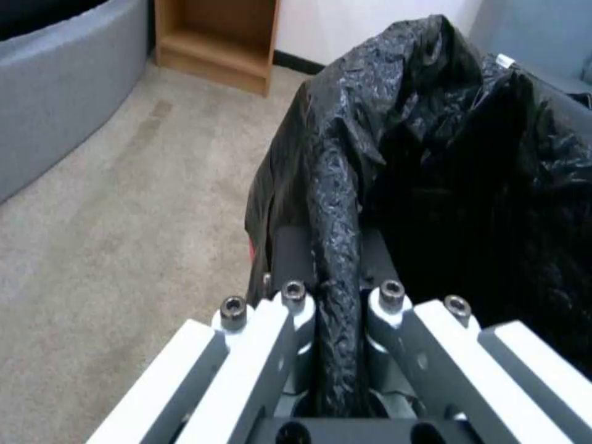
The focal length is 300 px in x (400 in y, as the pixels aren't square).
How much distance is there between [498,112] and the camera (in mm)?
171

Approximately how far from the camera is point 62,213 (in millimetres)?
555

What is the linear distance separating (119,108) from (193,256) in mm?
481

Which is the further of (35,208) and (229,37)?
(229,37)

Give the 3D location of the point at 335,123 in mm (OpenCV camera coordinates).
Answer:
(15, -28, 118)

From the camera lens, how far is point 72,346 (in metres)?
0.416

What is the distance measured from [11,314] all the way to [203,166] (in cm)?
42.3

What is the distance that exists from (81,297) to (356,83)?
51.0 centimetres

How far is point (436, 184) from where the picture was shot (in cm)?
18.6

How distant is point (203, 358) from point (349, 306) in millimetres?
45

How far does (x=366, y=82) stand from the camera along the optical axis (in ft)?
0.428

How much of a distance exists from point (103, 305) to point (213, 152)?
418mm

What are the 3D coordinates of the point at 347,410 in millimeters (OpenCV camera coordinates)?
(15, 41, 86)

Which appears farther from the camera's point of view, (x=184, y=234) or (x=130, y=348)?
(x=184, y=234)

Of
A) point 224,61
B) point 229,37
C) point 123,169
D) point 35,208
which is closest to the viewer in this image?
point 35,208

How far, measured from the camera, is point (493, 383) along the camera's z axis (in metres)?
0.062

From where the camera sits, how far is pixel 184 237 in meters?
0.592

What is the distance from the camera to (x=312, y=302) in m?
0.096

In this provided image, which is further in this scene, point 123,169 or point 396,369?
point 123,169

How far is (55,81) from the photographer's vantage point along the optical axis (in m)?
0.589

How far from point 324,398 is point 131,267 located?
52.3 cm

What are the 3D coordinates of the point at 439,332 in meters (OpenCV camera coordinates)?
(0.035, 0.021, 0.074)

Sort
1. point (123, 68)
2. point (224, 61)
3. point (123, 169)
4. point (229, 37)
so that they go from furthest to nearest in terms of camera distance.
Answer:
point (229, 37) → point (224, 61) → point (123, 68) → point (123, 169)
